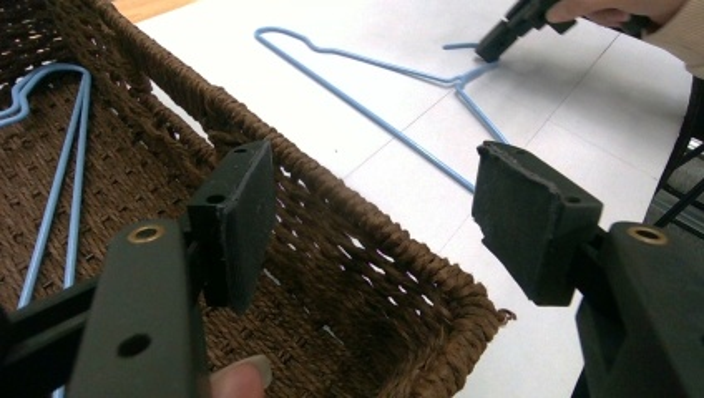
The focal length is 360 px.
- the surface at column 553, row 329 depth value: 22.9 cm
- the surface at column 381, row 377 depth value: 19.4 cm
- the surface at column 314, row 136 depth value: 30.9 cm
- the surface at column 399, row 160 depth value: 30.3 cm
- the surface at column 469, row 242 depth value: 26.2 cm
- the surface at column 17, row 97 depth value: 27.0 cm
